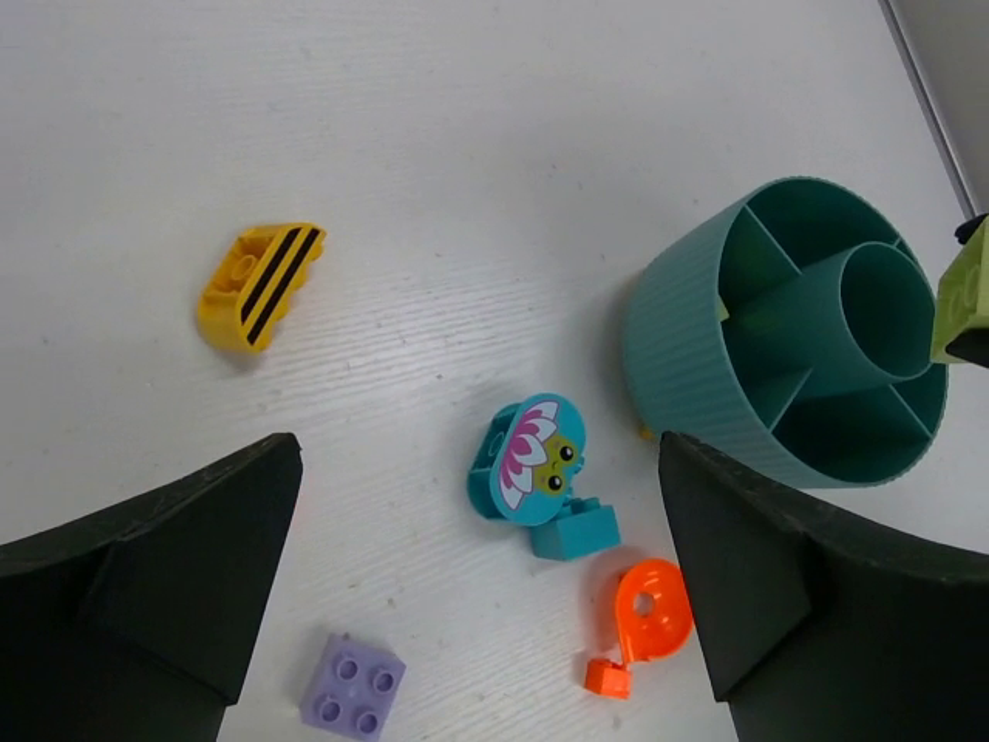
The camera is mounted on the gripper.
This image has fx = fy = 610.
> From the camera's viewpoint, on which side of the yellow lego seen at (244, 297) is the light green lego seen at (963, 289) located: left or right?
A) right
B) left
A)
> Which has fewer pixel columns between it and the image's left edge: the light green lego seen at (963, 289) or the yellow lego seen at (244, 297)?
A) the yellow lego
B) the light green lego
A)
